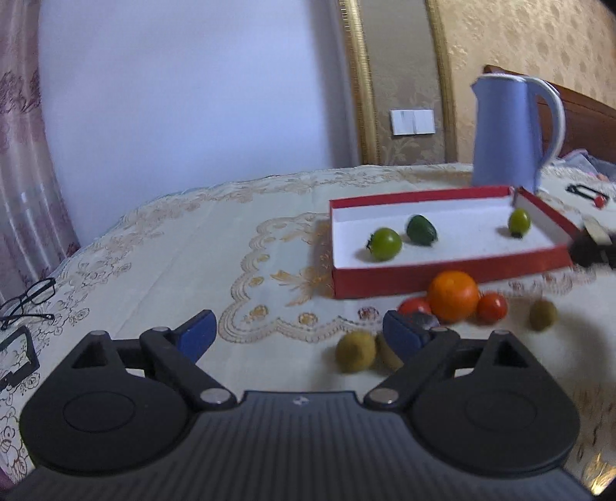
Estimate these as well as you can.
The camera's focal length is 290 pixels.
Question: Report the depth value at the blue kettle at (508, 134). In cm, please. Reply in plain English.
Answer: From the lens, the blue kettle at (508, 134) is about 38.7 centimeters away.

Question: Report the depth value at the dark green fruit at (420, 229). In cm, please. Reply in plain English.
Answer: From the lens, the dark green fruit at (420, 229) is about 31.3 centimeters away.

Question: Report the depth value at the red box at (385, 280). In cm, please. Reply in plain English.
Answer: From the lens, the red box at (385, 280) is about 24.4 centimeters away.

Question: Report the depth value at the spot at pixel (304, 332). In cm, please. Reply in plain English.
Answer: From the lens, the spot at pixel (304, 332) is about 22.8 centimeters away.

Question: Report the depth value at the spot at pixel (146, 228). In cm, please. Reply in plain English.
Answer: From the lens, the spot at pixel (146, 228) is about 53.4 centimeters away.

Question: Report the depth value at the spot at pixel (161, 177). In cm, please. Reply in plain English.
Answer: From the lens, the spot at pixel (161, 177) is about 95.7 centimeters away.

